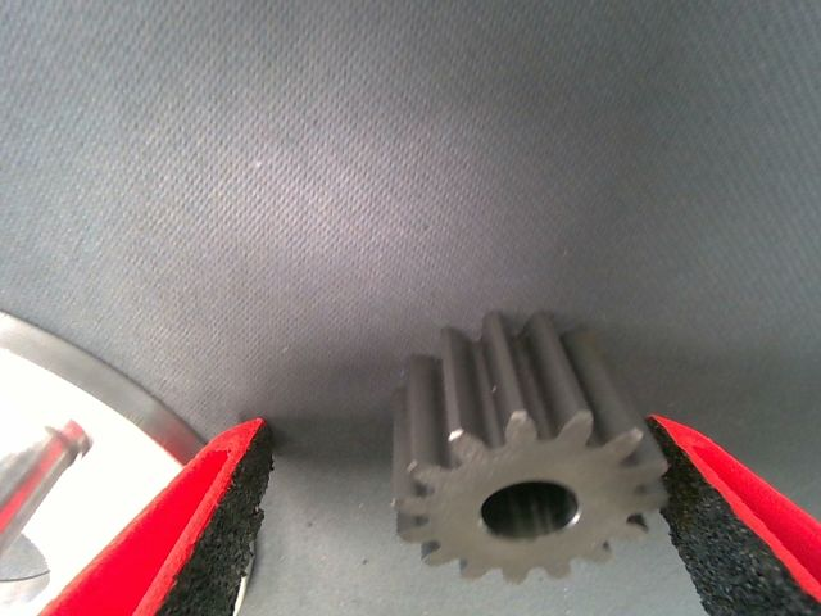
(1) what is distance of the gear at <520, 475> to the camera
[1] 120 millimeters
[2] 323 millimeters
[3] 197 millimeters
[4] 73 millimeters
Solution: 4
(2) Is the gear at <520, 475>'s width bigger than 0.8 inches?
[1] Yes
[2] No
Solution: 1
